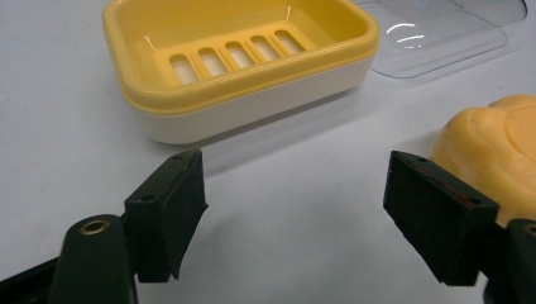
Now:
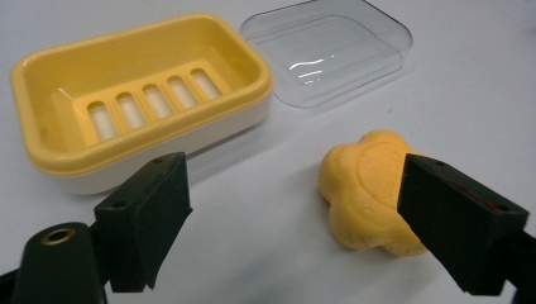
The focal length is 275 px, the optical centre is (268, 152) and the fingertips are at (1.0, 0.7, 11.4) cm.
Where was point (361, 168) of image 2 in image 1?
[512, 131]
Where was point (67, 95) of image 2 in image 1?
[151, 45]
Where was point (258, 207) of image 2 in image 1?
[361, 177]
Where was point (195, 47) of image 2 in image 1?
[280, 7]
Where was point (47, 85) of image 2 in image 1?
[134, 30]
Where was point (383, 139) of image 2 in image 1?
[530, 104]
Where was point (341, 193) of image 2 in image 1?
[487, 160]
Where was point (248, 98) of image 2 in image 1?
[347, 54]
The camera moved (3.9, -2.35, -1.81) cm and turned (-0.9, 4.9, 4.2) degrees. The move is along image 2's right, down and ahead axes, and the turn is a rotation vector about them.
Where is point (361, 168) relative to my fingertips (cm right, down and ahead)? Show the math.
In image 1: (512, 131)
Lens distortion: small
Without the rotation = (512, 131) rotated by (0.9, -4.9, -4.2) degrees = (471, 112)
Parallax in x = 471 - 361 = 110 px
Pixels from centre = 471 - 268 = 203 px
Depth = (focal length * move right - pixels from centre * move ahead) / parallax = (275 * 3.9 - 203 * (-1.81)) / 110 = (1072.5 - (-367.43)) / 110 = 1439.93 / 110 = 13.1 cm
Right of the camera = (x - centre x) * depth / focal length = (361 - 268) * 13.1 / 275 = 4.4 cm
Down from the camera = (y - centre y) * depth / focal length = (168 - 152) * 13.1 / 275 = 0.8 cm
From the fingertips = (right, down, depth) - fingertips = (4.4, 0.8, 13.1) - (1.0, 0.7, 11.4) = (3.4, 0.1, 1.7) cm
If I closed now, would that point be between the fingertips? no
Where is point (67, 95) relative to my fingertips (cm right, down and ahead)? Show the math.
In image 1: (151, 45)
Lens distortion: small
Without the rotation = (151, 45) rotated by (0.9, -4.9, -4.2) degrees = (113, 45)
Parallax in y = 45 - 95 = -50 px
Pixels from centre = 45 - 152 = -107 px
Depth = (focal length * move down - pixels from centre * move ahead) / parallax = (275 * (-2.35) - (-107) * (-1.81)) / (-50) = (-646.25 - 193.67) / (-50) = -839.92 / (-50) = 16.8 cm
Right of the camera = (x - centre x) * depth / focal length = (67 - 268) * 16.8 / 275 = -12.3 cm
Down from the camera = (y - centre y) * depth / focal length = (95 - 152) * 16.8 / 275 = -3.5 cm
From the fingertips = (right, down, depth) - fingertips = (-12.3, -3.5, 16.8) - (1.0, 0.7, 11.4) = (-13.3, -4.2, 5.4) cm
If I closed now, would that point be between the fingertips? no
